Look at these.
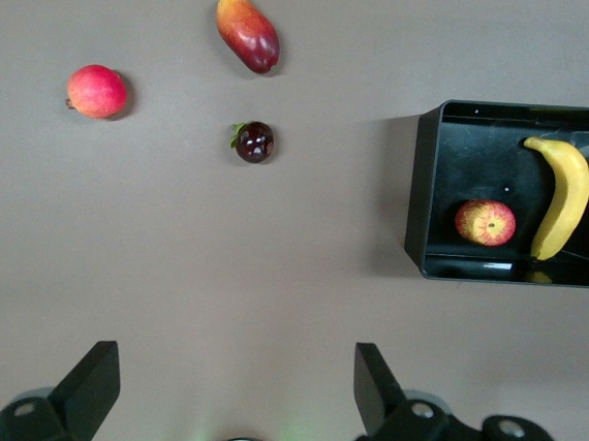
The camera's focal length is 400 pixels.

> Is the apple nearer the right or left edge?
Right.
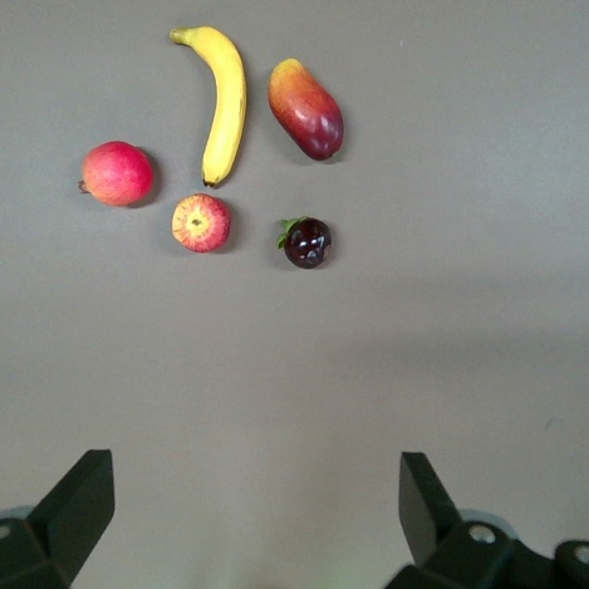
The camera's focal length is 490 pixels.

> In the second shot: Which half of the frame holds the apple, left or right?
Left.
